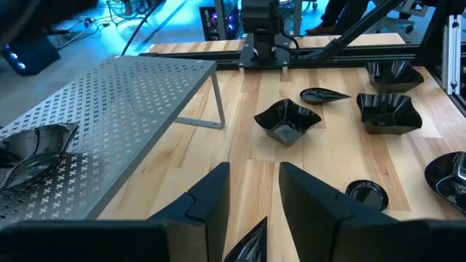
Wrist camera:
Q: Do we move right or left to line up with the glossy black plate seen at (33,148)?
A) right
B) left
A: B
Q: How far in front of the tool tip does the glossy black plate seen at (33,148) sit along the gripper's axis, ignoring sideways offset?
A) 25.9 centimetres
B) 5.4 centimetres
C) 56.6 centimetres
D) 11.9 centimetres
A: D
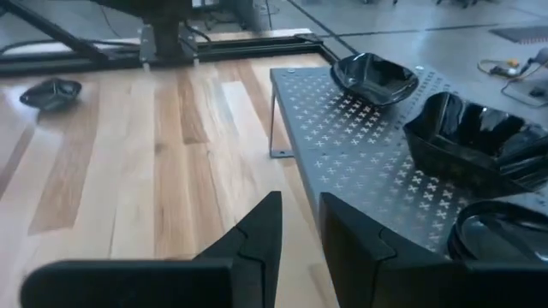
Q: Do we move right or left to line up with the dark glossy dish seen at (375,79)?
A) right
B) left
A: A
Q: How far in front of the tool tip does the dark glossy dish seen at (375,79) sit along the gripper's axis, ignoring sideways offset?
A) 21.0 centimetres
B) 11.3 centimetres
C) 6.0 centimetres
A: A
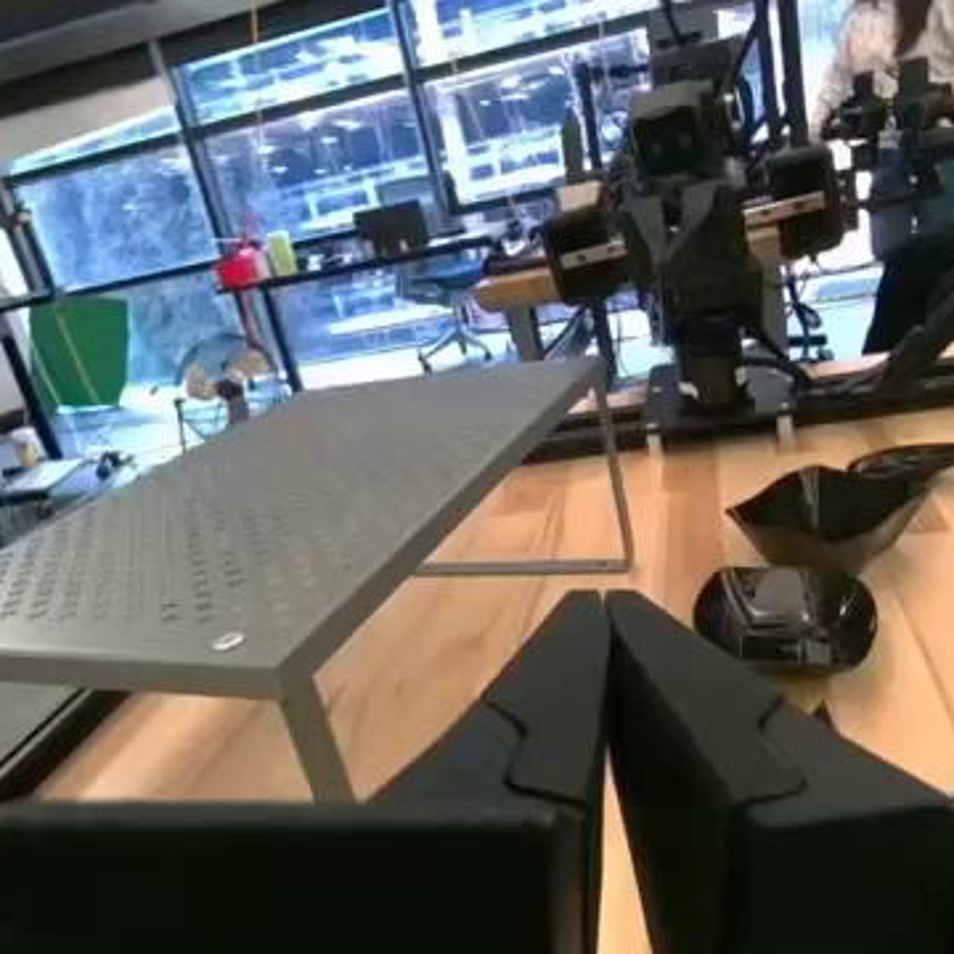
Q: Do we move right or left to line up with the glossy black plate seen at (791,618)?
A) left
B) right
A: B
Q: How far in front of the tool tip does the glossy black plate seen at (791,618) sit along the gripper's axis, ignoring sideways offset?
A) 27.2 centimetres
B) 64.3 centimetres
C) 41.8 centimetres
D) 17.7 centimetres
A: A
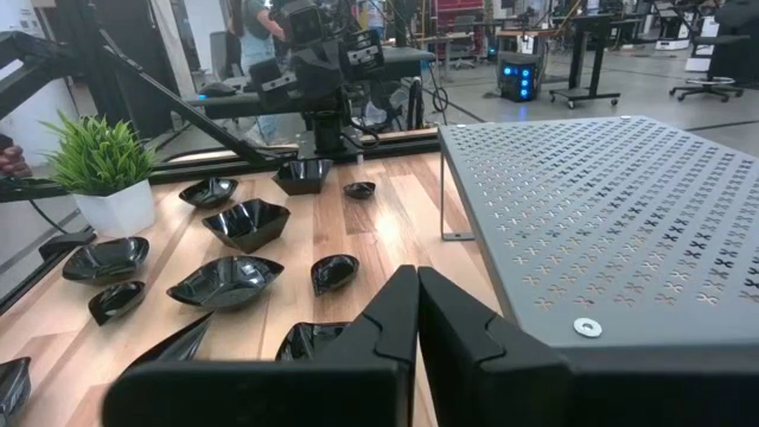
Q: Do we move right or left to line up with the small glossy black plate seen at (336,268)?
A) left
B) right
A: A
Q: How far in front of the tool tip does the small glossy black plate seen at (336,268) sit along the gripper's axis, ignoring sideways offset?
A) 26.6 centimetres
B) 17.7 centimetres
A: A
